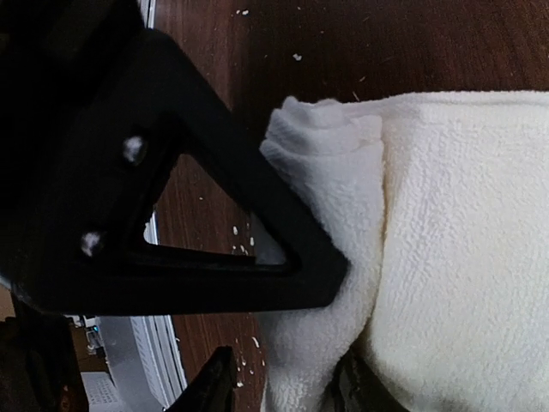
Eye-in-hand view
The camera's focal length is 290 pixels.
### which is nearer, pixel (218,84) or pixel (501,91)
pixel (501,91)

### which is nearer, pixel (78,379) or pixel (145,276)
pixel (145,276)

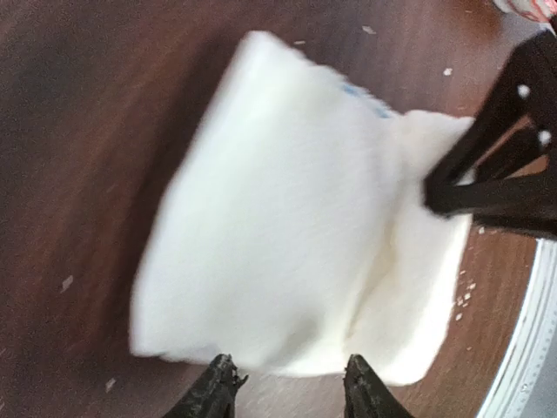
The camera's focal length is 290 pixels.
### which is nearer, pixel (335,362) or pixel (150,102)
pixel (150,102)

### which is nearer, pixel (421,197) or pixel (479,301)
pixel (421,197)

